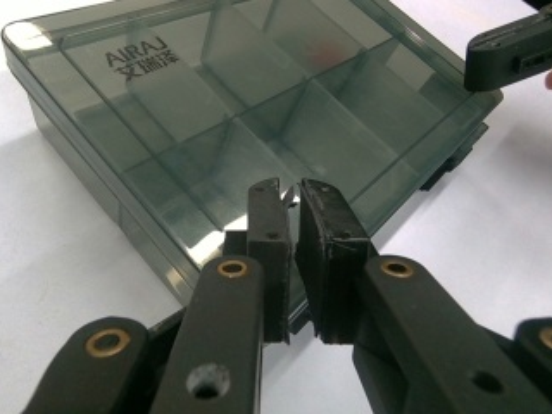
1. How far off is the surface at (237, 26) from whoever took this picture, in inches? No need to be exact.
7 inches
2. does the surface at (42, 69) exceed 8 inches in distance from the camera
no
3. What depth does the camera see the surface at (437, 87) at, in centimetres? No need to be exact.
21 centimetres
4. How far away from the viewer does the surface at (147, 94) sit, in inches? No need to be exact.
5 inches
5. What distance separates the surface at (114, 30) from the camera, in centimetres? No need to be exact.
15 centimetres
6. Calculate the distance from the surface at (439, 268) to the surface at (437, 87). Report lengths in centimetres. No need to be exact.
10 centimetres
